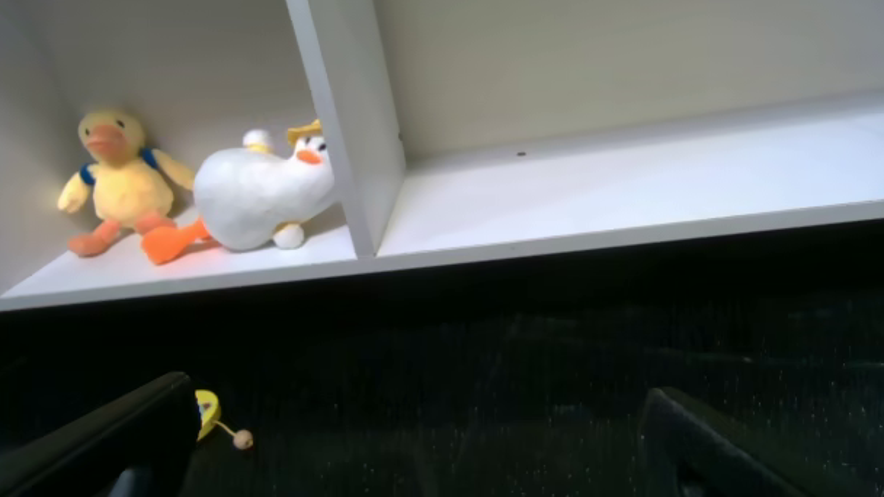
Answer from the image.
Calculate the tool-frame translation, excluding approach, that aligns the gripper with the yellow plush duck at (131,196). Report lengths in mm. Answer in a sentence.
Move 269 mm to the left and 93 mm down.
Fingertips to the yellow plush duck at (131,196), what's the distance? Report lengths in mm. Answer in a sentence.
I'd put it at 423 mm.
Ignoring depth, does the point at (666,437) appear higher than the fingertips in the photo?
No.
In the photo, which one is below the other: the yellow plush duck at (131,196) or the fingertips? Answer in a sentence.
In the photo, the fingertips are below the yellow plush duck at (131,196).
